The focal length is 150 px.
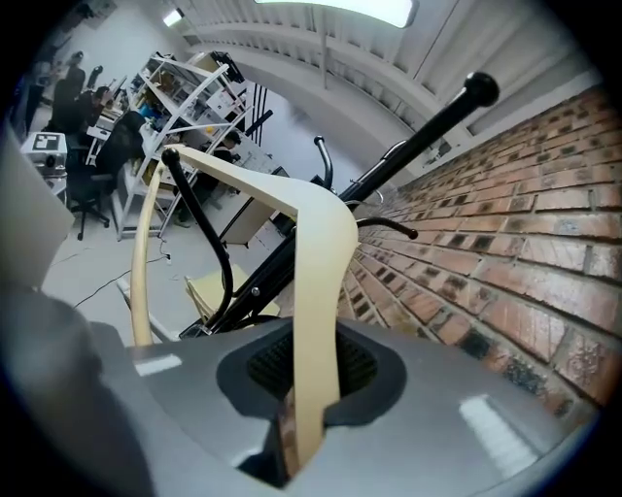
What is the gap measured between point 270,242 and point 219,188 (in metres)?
2.55

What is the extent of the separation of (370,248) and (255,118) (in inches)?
214.90

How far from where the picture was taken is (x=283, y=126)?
4373 mm

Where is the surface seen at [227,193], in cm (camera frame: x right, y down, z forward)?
(-156.5, -94.2, 239.0)

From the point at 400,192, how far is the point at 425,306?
130.5 centimetres

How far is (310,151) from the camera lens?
4700 mm

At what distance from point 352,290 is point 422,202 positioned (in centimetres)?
56.5

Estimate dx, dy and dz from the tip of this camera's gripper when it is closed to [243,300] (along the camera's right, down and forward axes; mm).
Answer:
(-92, 26, 83)

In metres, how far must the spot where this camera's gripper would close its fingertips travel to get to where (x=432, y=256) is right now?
0.38

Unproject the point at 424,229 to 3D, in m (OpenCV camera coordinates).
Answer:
(0.390, -0.055, 0.446)

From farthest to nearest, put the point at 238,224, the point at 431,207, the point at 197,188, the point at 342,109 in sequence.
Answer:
the point at 238,224 → the point at 197,188 → the point at 342,109 → the point at 431,207

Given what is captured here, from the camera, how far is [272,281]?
0.618 ft

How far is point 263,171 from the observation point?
2.31 metres

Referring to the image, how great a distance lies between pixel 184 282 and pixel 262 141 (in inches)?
209.19

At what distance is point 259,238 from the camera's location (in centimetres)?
436.1

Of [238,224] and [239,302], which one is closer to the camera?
[239,302]

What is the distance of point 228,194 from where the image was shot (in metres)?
2.39

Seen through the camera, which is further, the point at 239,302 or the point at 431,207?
the point at 431,207

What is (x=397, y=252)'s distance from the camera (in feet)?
1.62

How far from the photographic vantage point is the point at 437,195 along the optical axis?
52.6 centimetres

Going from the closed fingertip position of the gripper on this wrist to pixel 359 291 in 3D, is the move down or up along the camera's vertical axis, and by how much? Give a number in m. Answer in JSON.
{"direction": "down", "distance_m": 0.117}

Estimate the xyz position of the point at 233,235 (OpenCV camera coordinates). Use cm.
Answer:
(-161.1, -19.5, 275.4)

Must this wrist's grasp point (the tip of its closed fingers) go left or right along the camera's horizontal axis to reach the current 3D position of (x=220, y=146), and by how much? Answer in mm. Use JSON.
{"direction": "left", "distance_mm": 1344}

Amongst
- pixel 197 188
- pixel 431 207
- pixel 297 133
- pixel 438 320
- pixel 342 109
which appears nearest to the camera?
pixel 438 320

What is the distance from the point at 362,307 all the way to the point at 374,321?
8.9cm

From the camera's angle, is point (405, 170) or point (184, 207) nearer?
point (405, 170)

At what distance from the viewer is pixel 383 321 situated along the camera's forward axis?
0.30 m
